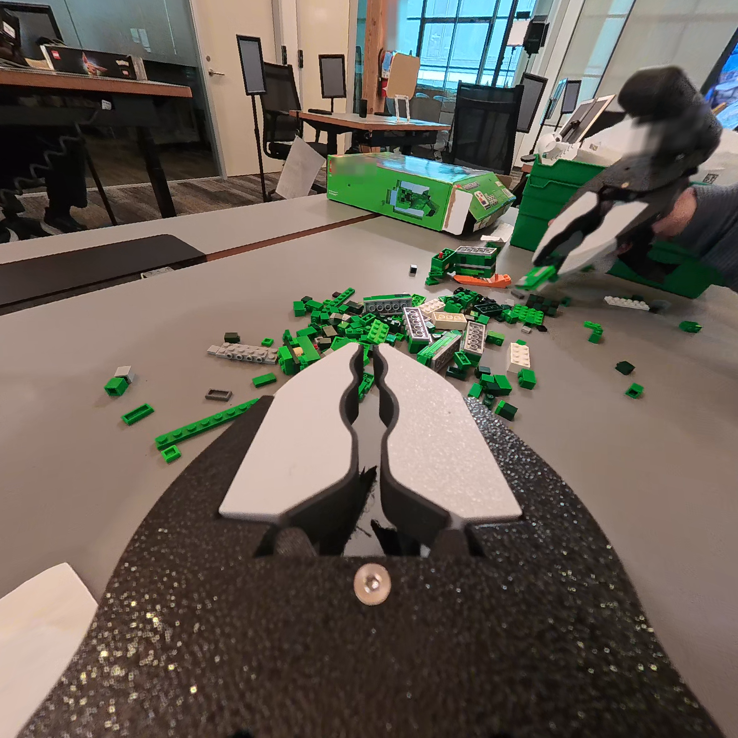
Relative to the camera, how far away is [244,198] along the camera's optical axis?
10.153 ft

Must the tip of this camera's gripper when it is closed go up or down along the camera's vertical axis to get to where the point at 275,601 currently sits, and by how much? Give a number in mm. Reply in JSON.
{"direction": "down", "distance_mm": 45}

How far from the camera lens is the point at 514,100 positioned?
1611mm

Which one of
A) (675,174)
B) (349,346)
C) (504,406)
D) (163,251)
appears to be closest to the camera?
(349,346)

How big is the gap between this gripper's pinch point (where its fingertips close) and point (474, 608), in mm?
108

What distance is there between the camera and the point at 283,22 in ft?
10.734

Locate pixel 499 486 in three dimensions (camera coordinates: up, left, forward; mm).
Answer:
(-26, -29, 69)

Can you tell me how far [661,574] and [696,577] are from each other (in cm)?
1.8

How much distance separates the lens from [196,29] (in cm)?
277.9

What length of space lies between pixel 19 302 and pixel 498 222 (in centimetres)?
72.9

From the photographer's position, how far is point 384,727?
3.7 centimetres

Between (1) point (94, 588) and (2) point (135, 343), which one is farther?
(2) point (135, 343)

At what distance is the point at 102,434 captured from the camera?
18.8 centimetres

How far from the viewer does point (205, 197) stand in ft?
9.859

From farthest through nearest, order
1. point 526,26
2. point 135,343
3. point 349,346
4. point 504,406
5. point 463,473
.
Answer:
1. point 526,26
2. point 135,343
3. point 504,406
4. point 349,346
5. point 463,473

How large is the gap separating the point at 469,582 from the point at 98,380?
270 millimetres

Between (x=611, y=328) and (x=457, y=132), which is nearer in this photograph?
(x=611, y=328)

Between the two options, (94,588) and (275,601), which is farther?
(94,588)

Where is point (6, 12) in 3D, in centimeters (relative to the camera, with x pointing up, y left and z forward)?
(167.6, 170.3, 145.4)

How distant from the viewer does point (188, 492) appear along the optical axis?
0.068m

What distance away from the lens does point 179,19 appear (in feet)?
8.999

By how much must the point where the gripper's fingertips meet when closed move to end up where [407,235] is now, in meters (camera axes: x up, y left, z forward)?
(0.217, -0.065, 0.380)

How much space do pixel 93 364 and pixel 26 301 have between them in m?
0.136

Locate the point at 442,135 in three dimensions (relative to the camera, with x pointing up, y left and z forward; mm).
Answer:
(3456, -1097, 4591)

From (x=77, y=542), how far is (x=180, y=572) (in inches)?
5.69

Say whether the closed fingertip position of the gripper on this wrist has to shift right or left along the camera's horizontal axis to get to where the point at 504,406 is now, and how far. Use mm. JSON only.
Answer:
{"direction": "right", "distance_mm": 99}
